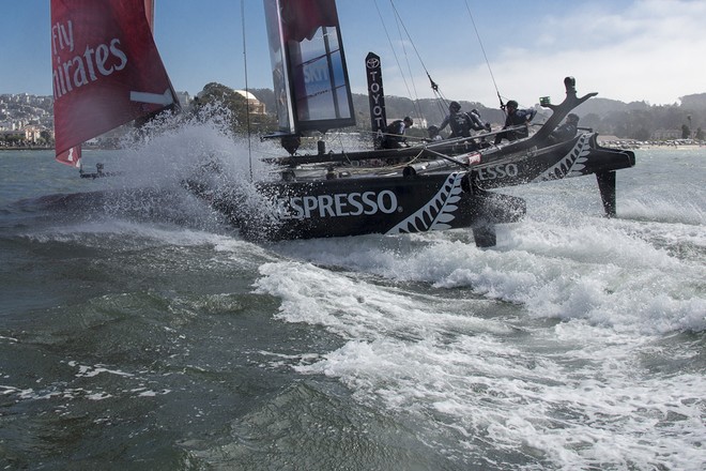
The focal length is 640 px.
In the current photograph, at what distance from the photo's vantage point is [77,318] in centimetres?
408

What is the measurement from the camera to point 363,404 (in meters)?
2.93

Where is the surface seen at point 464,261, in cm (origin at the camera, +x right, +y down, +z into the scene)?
(111, 26, 634)

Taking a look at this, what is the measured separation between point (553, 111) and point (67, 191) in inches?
455

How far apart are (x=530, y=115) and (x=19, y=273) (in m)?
7.59

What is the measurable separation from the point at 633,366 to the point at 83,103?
7456 millimetres

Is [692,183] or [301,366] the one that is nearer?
[301,366]

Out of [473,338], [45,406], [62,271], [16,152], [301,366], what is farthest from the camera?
[16,152]

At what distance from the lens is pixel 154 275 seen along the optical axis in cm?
554

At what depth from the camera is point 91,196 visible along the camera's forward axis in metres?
9.48

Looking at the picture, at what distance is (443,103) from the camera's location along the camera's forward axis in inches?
495

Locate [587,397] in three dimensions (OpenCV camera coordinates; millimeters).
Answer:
(1160, 801, 3145)

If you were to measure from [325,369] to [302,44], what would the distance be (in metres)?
6.70

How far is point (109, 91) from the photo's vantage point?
8.42 meters

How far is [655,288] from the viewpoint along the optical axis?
486 cm

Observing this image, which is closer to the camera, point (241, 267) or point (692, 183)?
point (241, 267)

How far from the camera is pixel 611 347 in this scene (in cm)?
395

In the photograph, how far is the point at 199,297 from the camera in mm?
4770

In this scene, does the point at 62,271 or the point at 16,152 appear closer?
the point at 62,271

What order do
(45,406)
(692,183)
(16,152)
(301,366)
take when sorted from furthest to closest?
(16,152) → (692,183) → (301,366) → (45,406)

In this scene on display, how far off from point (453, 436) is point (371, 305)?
2.32m

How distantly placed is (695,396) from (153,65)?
7.58 m

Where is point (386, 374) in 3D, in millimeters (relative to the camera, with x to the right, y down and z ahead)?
(174, 717, 3293)
